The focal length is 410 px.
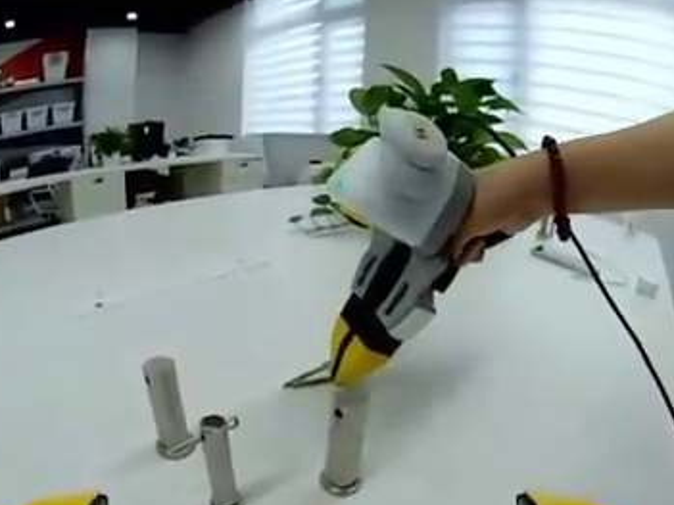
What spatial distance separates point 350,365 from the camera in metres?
0.293

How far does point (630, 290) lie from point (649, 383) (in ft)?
1.245

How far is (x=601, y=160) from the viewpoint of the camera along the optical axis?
0.708 ft

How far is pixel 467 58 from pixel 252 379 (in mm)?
2856

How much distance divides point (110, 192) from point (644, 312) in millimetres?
3058

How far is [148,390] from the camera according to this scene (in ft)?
0.672

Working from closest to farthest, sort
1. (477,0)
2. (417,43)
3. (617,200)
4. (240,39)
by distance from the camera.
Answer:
(617,200), (477,0), (417,43), (240,39)

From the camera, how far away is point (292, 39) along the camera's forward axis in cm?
391.6

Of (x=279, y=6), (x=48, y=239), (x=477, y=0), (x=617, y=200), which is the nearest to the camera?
(x=617, y=200)

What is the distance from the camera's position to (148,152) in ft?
11.590

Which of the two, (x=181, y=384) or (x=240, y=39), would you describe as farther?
(x=240, y=39)

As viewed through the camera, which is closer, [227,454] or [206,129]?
[227,454]

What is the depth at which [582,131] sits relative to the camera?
2.067 m

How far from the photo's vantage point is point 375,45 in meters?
3.075

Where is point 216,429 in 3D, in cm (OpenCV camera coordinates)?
(-5.5, 7.9, 16.6)

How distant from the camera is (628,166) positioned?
0.205 metres

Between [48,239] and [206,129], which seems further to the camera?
[206,129]

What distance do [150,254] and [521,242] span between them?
0.776m

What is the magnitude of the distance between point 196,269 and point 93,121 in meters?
5.367

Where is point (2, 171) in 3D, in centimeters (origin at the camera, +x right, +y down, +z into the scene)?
(-403.2, -121.9, 371.0)

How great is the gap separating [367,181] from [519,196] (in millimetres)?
99

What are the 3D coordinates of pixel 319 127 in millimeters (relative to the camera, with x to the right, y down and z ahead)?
(-148, -1209, 3797)

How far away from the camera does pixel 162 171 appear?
3958 millimetres
